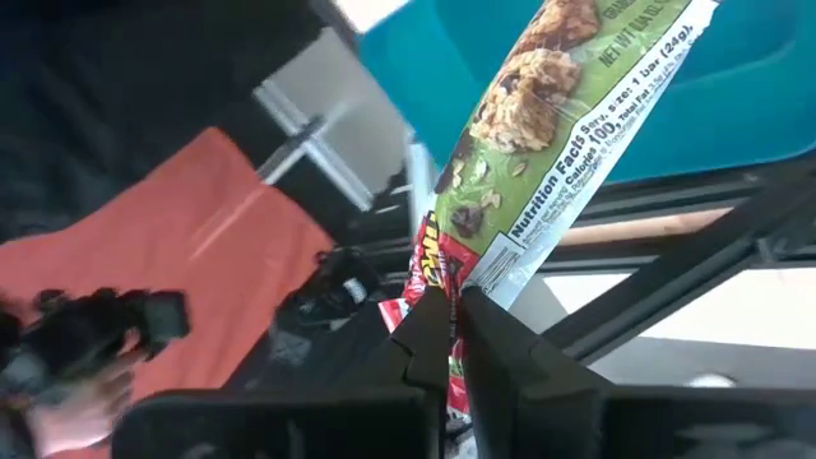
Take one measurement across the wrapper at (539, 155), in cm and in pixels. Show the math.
Actual span: about 3.6 cm
Endpoints: (473, 112), (595, 192)
Span in the image = sqrt((595 - 473)^2 + (192 - 112)^2) = 146 px
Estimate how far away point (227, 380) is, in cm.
164.5
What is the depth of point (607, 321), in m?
0.216
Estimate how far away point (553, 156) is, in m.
0.094
